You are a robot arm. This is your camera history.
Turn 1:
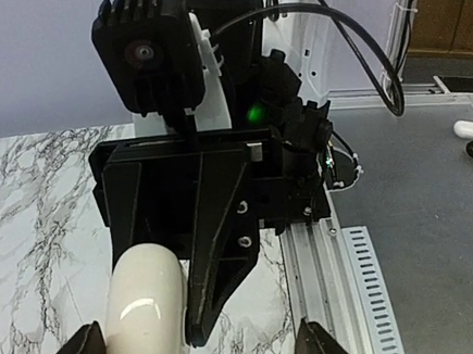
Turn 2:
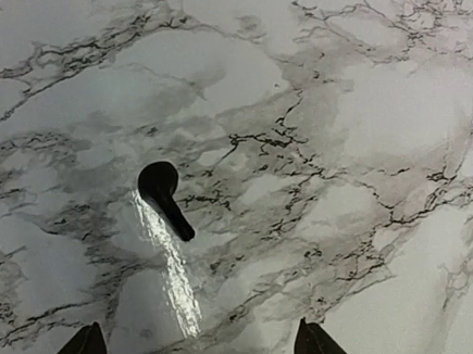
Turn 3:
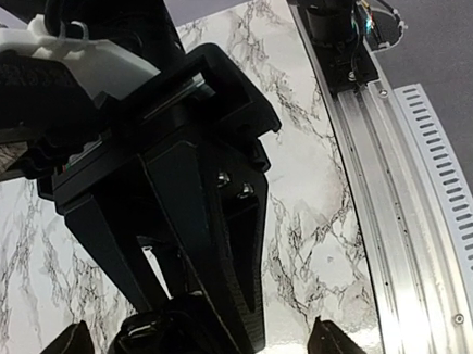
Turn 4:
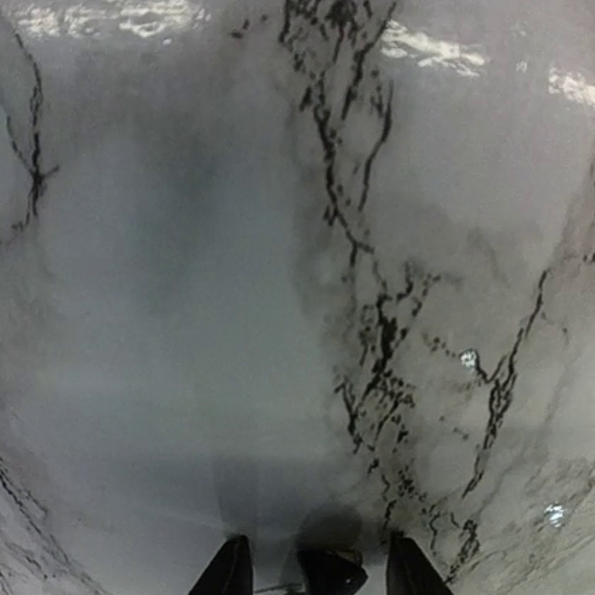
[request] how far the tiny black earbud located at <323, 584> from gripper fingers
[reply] 0.005m
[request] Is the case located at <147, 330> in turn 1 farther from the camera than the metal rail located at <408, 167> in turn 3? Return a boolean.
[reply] false
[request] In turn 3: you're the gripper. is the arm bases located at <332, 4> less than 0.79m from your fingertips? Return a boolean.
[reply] true
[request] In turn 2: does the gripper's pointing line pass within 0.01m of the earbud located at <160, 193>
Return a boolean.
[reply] false
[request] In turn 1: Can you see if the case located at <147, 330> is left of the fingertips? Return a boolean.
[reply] true
